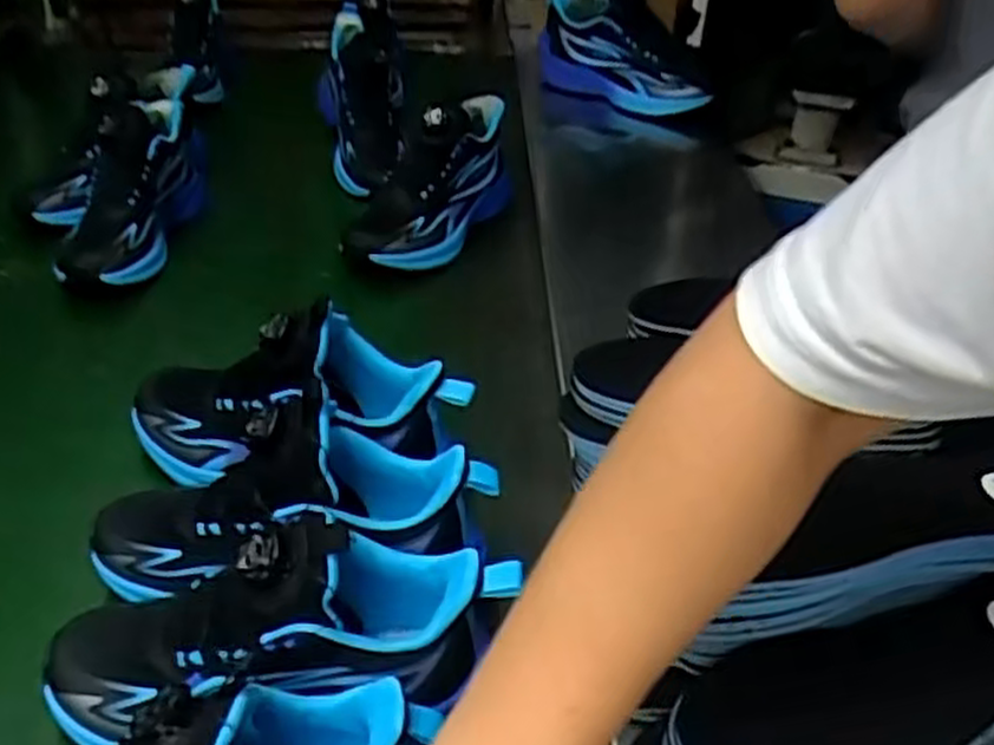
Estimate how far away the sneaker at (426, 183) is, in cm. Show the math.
Edges: (499, 96), (387, 269)
Actual span across the view: about 20.5 cm
Span in the image = sqrt((499 - 387)^2 + (269 - 96)^2) = 206 px
Focal length: about 900 px
Distance from the camera = focal length * actual span / span in the image = 900 * 20.5 / 206 = 89.6 cm
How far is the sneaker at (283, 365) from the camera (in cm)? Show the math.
Edges: (131, 423), (473, 384)
Actual span across the view: about 23.6 cm
Span in the image = sqrt((473 - 131)^2 + (423 - 384)^2) = 344 px
Distance from the camera = focal length * actual span / span in the image = 900 * 23.6 / 344 = 61.7 cm
